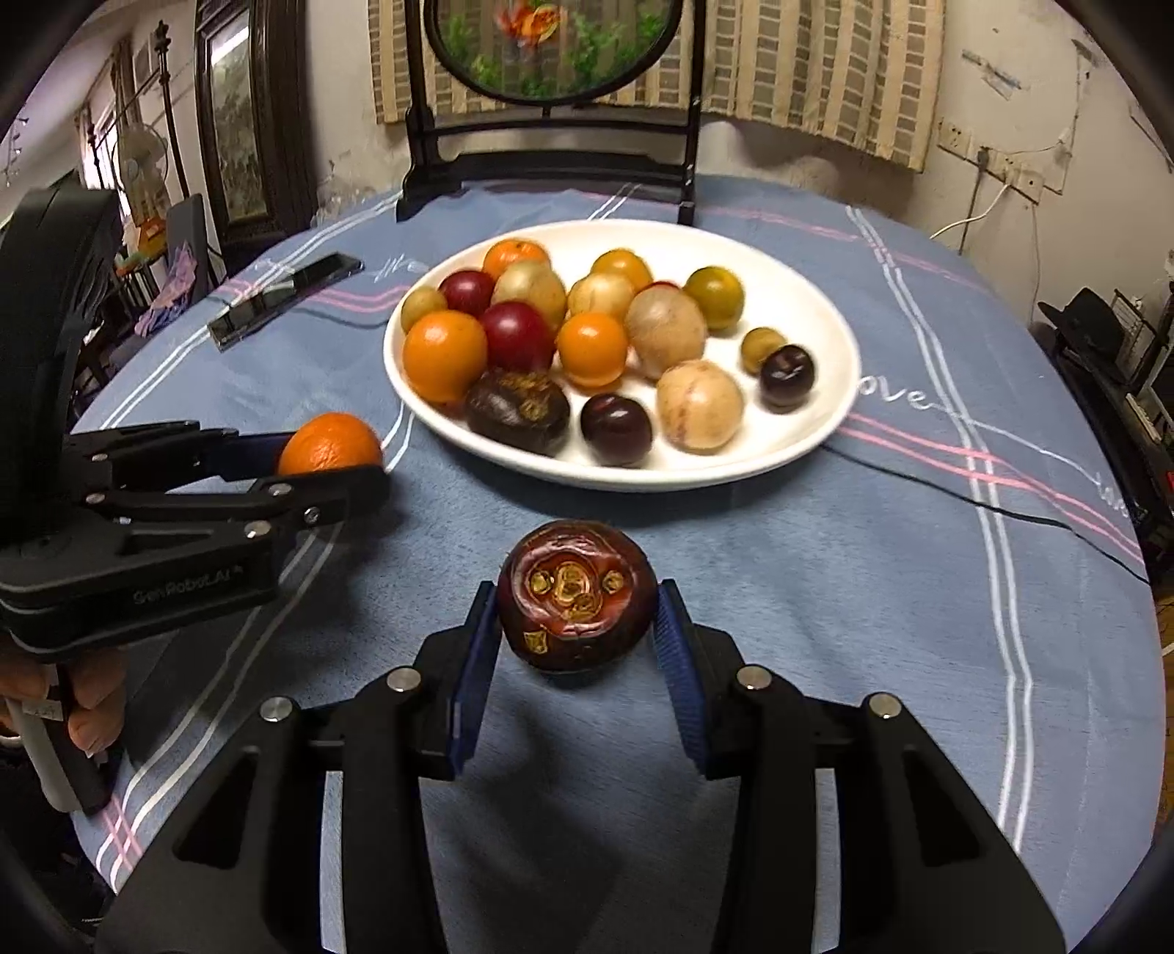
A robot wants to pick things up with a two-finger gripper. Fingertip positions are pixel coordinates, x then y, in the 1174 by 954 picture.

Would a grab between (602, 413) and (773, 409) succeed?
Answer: No

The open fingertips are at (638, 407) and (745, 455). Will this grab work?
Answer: Yes

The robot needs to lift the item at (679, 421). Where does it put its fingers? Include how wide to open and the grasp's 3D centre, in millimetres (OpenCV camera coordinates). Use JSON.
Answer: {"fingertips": [[630, 409], [761, 440]], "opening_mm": 60, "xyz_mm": [50, -24, 192]}

